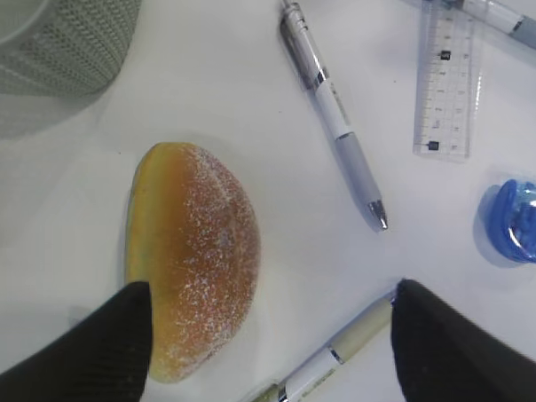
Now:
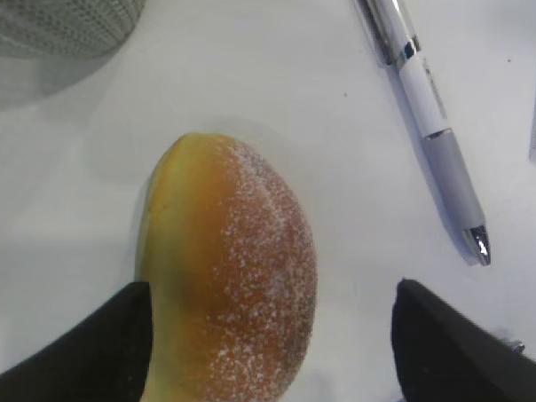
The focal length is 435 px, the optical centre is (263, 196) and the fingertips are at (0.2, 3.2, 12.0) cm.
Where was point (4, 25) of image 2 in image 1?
[29, 70]
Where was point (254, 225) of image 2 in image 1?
[206, 198]
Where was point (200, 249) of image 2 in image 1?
[169, 216]
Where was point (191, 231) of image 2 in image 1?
[162, 204]
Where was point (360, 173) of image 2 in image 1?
[292, 169]
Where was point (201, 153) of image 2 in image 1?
[168, 153]
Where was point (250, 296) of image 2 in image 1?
[204, 245]
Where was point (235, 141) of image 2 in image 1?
[195, 146]
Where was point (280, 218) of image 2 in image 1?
[227, 196]
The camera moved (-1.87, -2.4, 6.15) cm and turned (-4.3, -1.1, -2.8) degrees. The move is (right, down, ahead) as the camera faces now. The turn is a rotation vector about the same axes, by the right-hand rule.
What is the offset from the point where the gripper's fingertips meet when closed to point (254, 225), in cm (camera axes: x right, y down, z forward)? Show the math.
Match in image 1: (206, 198)
Lens distortion: small
Corrected for the turn = (206, 198) rotated by (4.3, 1.1, 2.8) degrees = (215, 163)
Shift in y = 163 − 225 = -62 px
Pixels from centre = 163 − 196 = -33 px
Depth = (focal length × move down − pixels from centre × move ahead) ÷ shift = (435 × (-2.4) − (-33) × 6.15) ÷ (-62) = (-1044 − (-202.95)) ÷ (-62) = -841.05 ÷ (-62) = 13.6 cm
Right of the camera = (x − centre x) × depth ÷ focal length = (254 − 263) × 13.6 ÷ 435 = -0.3 cm
Down from the camera = (y − centre y) × depth ÷ focal length = (225 − 196) × 13.6 ÷ 435 = 0.9 cm
Offset = (right, down, depth) − fingertips = (-0.3, 0.9, 13.6) − (0.2, 3.2, 12.0) = (-0.5, -2.3, 1.6) cm
Is that point where the fingertips would close? no
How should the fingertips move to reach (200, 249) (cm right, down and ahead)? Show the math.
Match in image 1: (169, 216)
Lens distortion: small
Corrected for the turn = (169, 216) rotated by (4.3, 1.1, 2.8) degrees = (178, 179)
Shift in y = 179 − 249 = -70 px
Pixels from centre = 179 − 196 = -17 px
Depth = (focal length × move down − pixels from centre × move ahead) ÷ shift = (435 × (-2.4) − (-17) × 6.15) ÷ (-70) = (-1044 − (-104.55)) ÷ (-70) = -939.45 ÷ (-70) = 13.4 cm
Right of the camera = (x − centre x) × depth ÷ focal length = (200 − 263) × 13.4 ÷ 435 = -1.9 cm
Down from the camera = (y − centre y) × depth ÷ focal length = (249 − 196) × 13.4 ÷ 435 = 1.6 cm
Offset = (right, down, depth) − fingertips = (-1.9, 1.6, 13.4) − (0.2, 3.2, 12.0) = (-2.1, -1.6, 1.4) cm
Is that point where the fingertips would close? no
